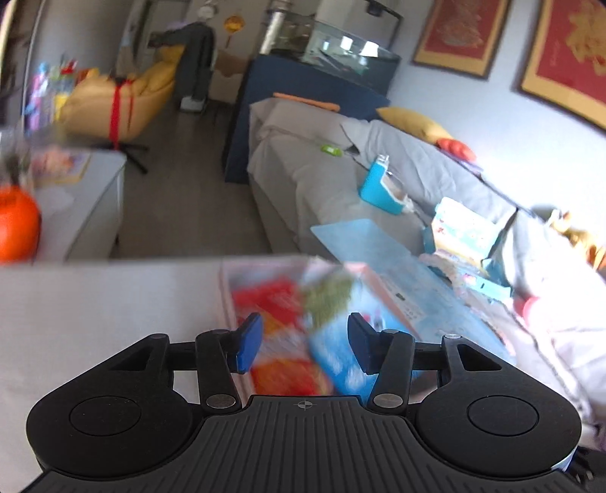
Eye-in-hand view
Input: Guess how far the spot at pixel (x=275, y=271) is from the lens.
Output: 1.0 ft
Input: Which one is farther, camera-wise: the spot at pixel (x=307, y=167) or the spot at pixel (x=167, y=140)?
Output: The spot at pixel (x=167, y=140)
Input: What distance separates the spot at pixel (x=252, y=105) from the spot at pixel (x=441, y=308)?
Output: 5.0 ft
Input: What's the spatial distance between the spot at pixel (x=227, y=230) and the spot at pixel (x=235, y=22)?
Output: 14.8 ft
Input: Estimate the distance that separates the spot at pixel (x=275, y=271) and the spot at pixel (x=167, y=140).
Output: 8.0 ft
